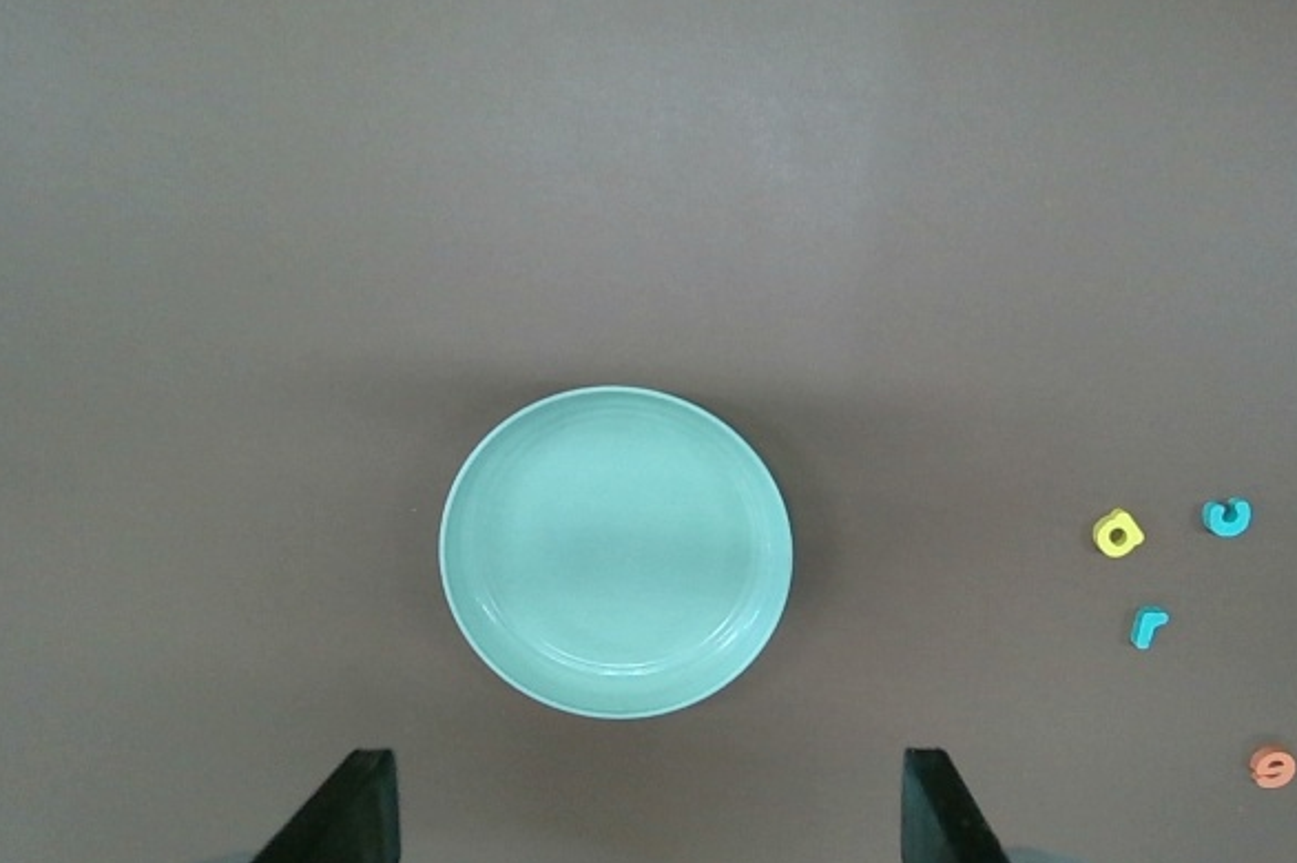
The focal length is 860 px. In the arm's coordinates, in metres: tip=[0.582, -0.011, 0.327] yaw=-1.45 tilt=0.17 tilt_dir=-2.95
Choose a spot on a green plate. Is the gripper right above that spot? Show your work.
Green plate: pixel (616, 549)
Where the gripper would land: (680, 411)
Error right in the image ≈ -0.040 m
Error up in the image ≈ -0.086 m
Image right, in the arm's axes = (cos(yaw), sin(yaw)) = (cos(-1.45), sin(-1.45)) = (0.121, -0.993)
Image up, in the arm's axes = (-sin(yaw), cos(yaw)) = (0.993, 0.121)
Move = error right · image right + error up · image up = -0.040 · (0.121, -0.993) + (-0.086) · (0.993, 0.121) = (-0.090, 0.029) m
Target = tip + move = (0.582, -0.011) + (-0.090, 0.029) = (0.492, 0.018) m
Length of the move = √((-0.090)² + 0.029²) = 0.095 m
Lined up (within 0.02 m)? 0.095 ≥ 0.02, so no
